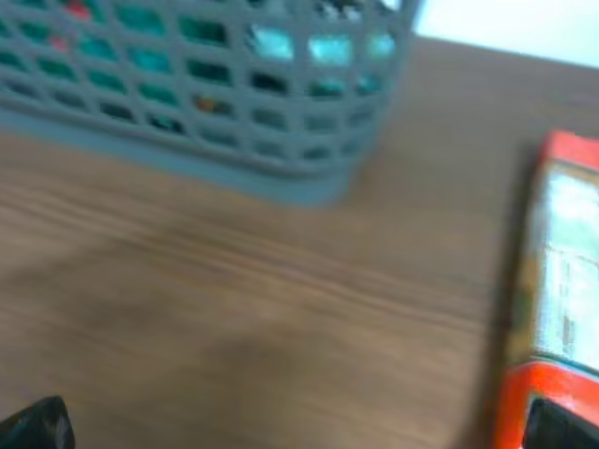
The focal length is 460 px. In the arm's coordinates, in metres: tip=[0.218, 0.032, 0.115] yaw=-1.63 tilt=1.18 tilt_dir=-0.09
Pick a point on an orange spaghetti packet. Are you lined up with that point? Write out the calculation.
Orange spaghetti packet: at (596, 350)
Going straight down, the gripper lands: below the picture
Offset right in the picture ≈ 0.154 m
Offset up in the picture ≈ 0.079 m
Picture right, in the arm's axes = (cos(yaw), sin(yaw)) = (cos(-1.63), sin(-1.63)) = (-0.059, -0.998)
Picture up, in the arm's axes = (-sin(yaw), cos(yaw)) = (0.998, -0.059)
Move = offset right · picture right + offset up · picture up = 0.154 · (-0.059, -0.998) + 0.079 · (0.998, -0.059) = (0.070, -0.158) m
New position = tip + move = (0.218, 0.032) + (0.070, -0.158) = (0.288, -0.126) m
Distance to move = √(0.070² + (-0.158)²) = 0.173 m
Lined up (within 0.02 m)? 0.173 ≥ 0.02, so no
